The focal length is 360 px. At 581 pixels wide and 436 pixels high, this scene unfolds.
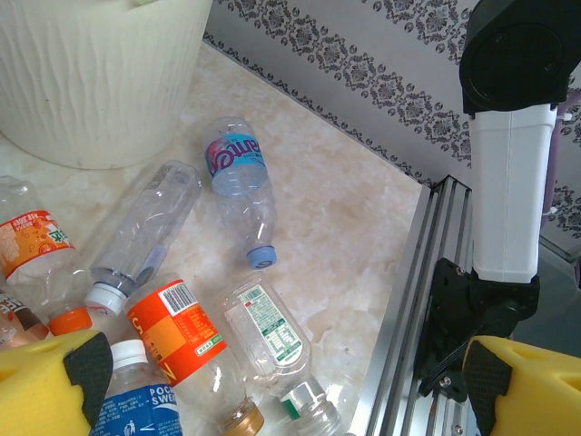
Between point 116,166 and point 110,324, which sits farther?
point 116,166

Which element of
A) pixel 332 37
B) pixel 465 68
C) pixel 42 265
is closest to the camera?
pixel 465 68

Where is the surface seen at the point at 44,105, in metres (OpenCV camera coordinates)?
(-0.226, -0.108, 0.332)

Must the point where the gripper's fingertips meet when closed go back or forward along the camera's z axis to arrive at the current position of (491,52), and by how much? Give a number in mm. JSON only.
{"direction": "forward", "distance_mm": 136}

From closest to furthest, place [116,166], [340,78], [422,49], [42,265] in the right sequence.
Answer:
1. [42,265]
2. [116,166]
3. [422,49]
4. [340,78]

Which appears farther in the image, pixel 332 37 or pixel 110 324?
pixel 332 37

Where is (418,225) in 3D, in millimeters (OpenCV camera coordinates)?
(221, 8, 585)

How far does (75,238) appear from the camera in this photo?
371mm

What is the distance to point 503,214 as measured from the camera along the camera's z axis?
320 mm

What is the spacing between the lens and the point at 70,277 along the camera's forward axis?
1.026ft

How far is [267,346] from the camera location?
0.322m

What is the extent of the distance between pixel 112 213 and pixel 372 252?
34.2cm

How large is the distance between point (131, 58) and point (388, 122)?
1.620 feet

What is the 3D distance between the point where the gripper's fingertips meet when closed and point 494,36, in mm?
239

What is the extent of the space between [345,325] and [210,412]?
0.194 meters

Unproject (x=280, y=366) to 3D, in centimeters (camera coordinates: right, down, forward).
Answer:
(-0.3, 13.1, 32.0)

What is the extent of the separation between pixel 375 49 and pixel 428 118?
15.3cm

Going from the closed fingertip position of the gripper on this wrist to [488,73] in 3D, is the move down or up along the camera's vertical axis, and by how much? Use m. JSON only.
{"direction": "up", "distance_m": 0.134}

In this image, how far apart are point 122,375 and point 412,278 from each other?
395 mm

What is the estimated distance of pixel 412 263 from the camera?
20.96 inches

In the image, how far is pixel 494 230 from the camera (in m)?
0.334

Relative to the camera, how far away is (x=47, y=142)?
0.375 metres

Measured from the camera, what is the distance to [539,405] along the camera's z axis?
0.068 m

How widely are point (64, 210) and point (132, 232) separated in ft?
0.311

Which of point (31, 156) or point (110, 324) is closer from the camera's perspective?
point (110, 324)

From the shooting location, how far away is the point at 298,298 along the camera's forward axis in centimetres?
42.6

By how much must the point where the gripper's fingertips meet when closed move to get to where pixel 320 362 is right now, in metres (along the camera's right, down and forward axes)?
(0.039, 0.122, 0.300)
